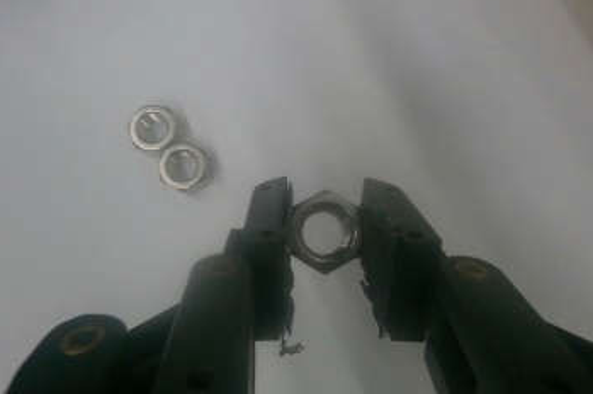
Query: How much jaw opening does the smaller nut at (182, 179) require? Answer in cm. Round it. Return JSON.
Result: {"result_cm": 2}
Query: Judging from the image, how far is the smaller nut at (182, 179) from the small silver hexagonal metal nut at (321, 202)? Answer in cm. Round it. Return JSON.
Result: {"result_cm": 10}
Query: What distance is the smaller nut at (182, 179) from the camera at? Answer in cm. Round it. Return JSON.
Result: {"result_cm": 18}
